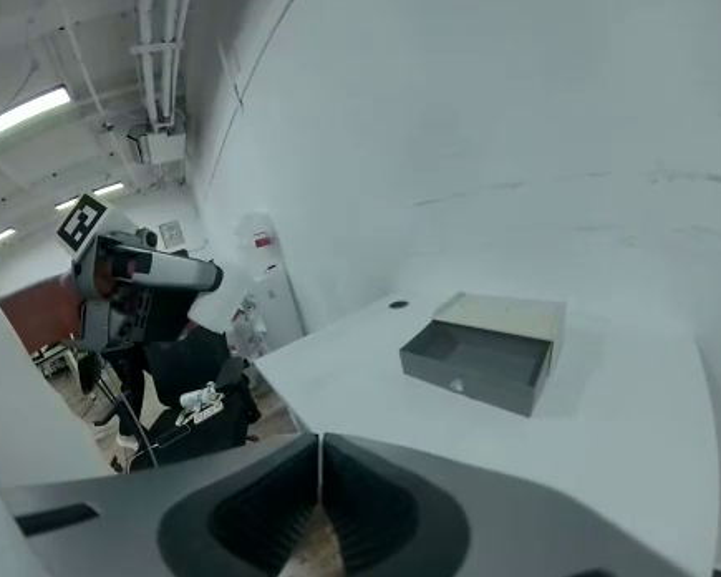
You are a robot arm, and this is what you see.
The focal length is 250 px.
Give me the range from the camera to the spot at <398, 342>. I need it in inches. 20.5 inches.
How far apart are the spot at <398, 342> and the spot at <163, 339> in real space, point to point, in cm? 42.6 centimeters.
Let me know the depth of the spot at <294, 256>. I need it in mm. 1392 millimeters.
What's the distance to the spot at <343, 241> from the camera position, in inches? 40.2 inches.
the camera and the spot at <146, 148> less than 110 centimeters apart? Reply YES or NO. NO.
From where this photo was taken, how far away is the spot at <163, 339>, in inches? 8.6 inches.
